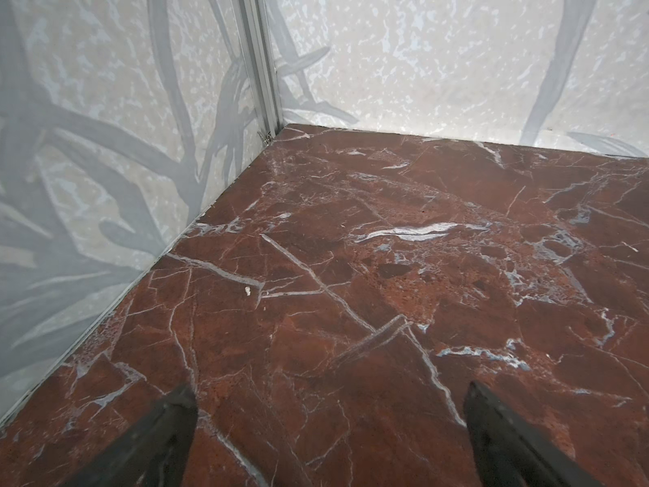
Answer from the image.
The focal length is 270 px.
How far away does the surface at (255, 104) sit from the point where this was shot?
446 mm
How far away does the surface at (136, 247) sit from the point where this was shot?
303 mm
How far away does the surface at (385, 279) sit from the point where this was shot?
223 mm
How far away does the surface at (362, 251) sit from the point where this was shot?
245 mm
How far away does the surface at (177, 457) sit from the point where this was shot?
85 mm
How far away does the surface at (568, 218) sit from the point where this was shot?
254 mm
